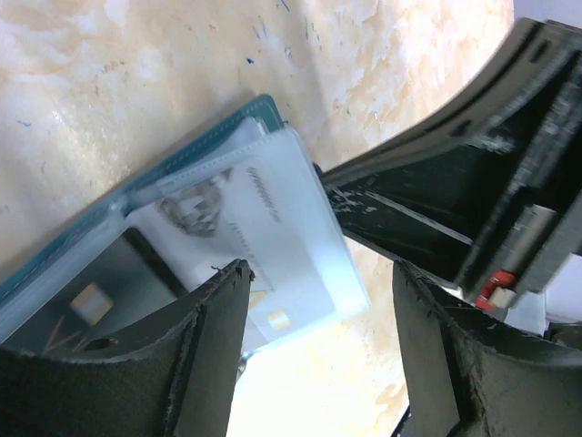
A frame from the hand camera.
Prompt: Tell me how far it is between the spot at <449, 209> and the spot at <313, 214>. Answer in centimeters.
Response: Roughly 5.6 centimeters.

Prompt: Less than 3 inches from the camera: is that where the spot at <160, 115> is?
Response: Nope.

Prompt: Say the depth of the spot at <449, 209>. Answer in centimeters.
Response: Roughly 15.6 centimeters.

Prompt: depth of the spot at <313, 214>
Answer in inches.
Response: Roughly 6.3 inches.

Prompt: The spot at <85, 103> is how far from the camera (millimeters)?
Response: Roughly 137 millimeters.

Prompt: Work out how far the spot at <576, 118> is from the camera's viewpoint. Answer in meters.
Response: Roughly 0.116 meters.

